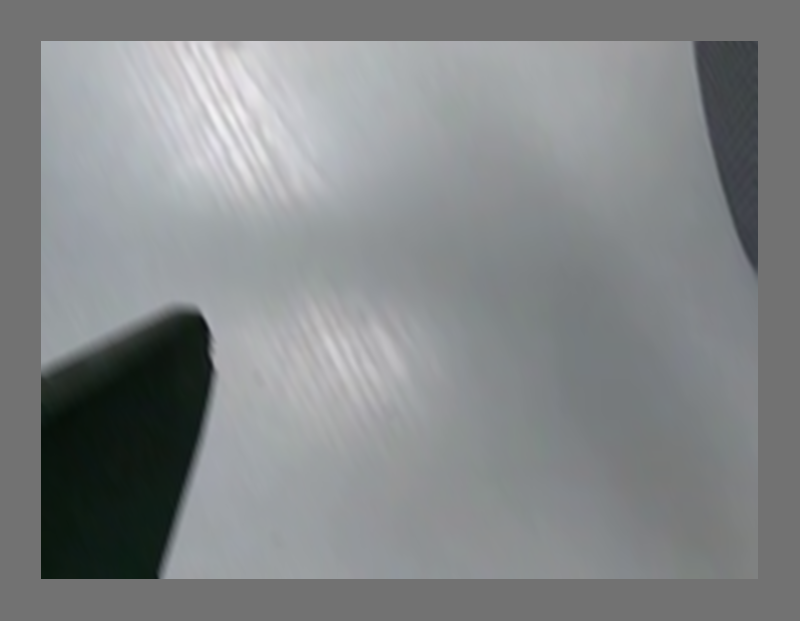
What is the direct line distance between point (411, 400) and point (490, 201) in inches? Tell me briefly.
Roughly 3.5 inches in a straight line.
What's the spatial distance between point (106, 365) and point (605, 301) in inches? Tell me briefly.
Somewhere around 12.1 inches.
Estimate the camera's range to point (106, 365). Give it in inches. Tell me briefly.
I'd estimate 4.9 inches.
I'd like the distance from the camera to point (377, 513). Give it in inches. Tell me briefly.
It's roughly 15.2 inches from the lens.
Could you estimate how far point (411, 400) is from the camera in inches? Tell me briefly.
Maybe 15.6 inches.
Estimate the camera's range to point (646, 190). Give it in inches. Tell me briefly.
It's about 16.5 inches away.
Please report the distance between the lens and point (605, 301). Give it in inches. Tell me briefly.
It's about 16.0 inches away.
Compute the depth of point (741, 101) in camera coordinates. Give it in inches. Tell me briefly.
Its depth is about 14.9 inches.
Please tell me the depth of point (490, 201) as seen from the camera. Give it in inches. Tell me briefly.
Approximately 16.5 inches.
